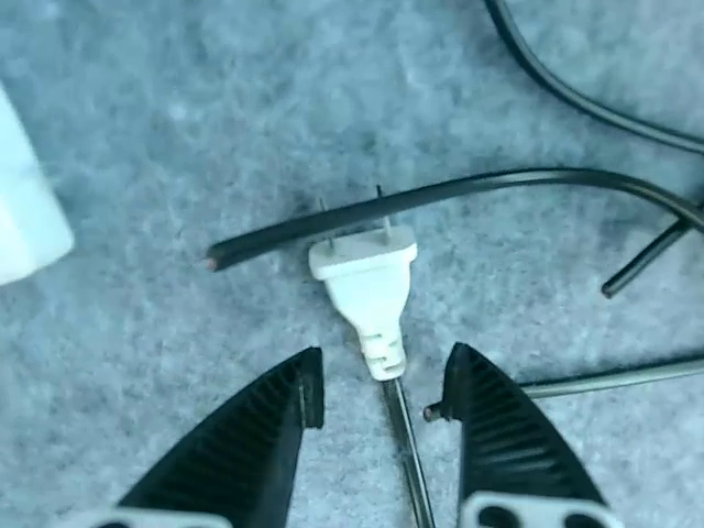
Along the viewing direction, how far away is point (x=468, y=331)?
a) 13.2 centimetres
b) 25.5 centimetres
a
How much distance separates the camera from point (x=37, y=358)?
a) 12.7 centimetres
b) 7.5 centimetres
a
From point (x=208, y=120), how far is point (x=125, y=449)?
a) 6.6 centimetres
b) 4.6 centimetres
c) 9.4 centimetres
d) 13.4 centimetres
c
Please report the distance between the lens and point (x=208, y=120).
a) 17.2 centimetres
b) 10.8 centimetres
b
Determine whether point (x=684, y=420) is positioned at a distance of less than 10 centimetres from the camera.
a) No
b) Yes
a
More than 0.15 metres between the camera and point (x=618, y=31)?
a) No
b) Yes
a
